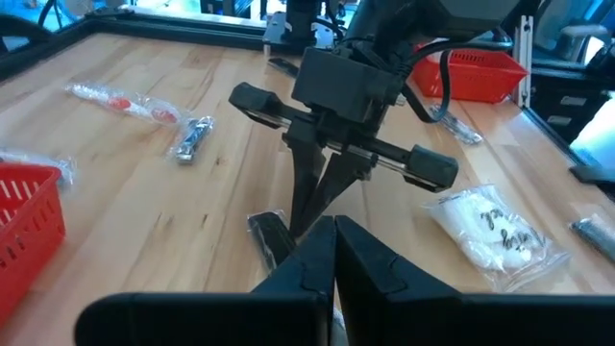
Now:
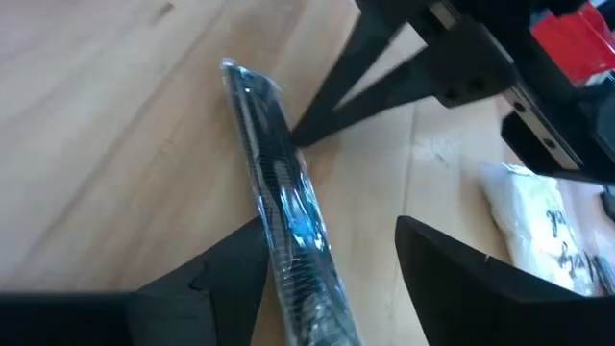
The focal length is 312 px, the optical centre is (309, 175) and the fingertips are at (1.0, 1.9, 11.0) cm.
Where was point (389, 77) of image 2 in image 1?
[323, 180]
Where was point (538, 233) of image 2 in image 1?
[479, 232]
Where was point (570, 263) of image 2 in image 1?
[515, 242]
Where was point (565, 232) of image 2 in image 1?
[503, 221]
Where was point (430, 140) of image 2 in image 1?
[379, 205]
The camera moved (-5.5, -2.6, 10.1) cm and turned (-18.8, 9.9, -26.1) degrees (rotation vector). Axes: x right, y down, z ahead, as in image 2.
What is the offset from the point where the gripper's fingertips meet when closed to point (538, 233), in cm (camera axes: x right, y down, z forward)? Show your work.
Match in image 1: (479, 232)
Lens distortion: small
Corrected for the turn = (479, 232) rotated by (18.8, -9.9, 26.1) degrees = (396, 182)
Disparity in x = 396 - 538 = -142 px
Pixels from centre = 396 - 309 = 87 px
Depth = (focal length * move right - pixels from centre * move ahead) / disparity = (312 * (-5.5) - 87 * 10.1) / (-142) = (-1716 - 878.7) / (-142) = -2594.7 / (-142) = 18.3 cm
Right of the camera ~ 13.6 cm
Down from the camera ~ 3.4 cm
From the fingertips = (right, down, depth) - fingertips = (13.6, 3.4, 18.3) - (1.0, 1.9, 11.0) = (12.6, 1.5, 7.3) cm
Between the fingers? no
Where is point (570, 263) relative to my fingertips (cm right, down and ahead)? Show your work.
Match in image 1: (515, 242)
Lens distortion: small
Corrected for the turn = (515, 242) rotated by (18.8, -9.9, 26.1) degrees = (417, 202)
Disparity in x = 417 - 570 = -153 px
Pixels from centre = 417 - 309 = 108 px
Depth = (focal length * move right - pixels from centre * move ahead) / disparity = (312 * (-5.5) - 108 * 10.1) / (-153) = (-1716 - 1090.8) / (-153) = -2806.8 / (-153) = 18.3 cm
Right of the camera ~ 15.5 cm
Down from the camera ~ 5.3 cm
From the fingertips = (right, down, depth) - fingertips = (15.5, 5.3, 18.3) - (1.0, 1.9, 11.0) = (14.5, 3.4, 7.3) cm
Between the fingers? no
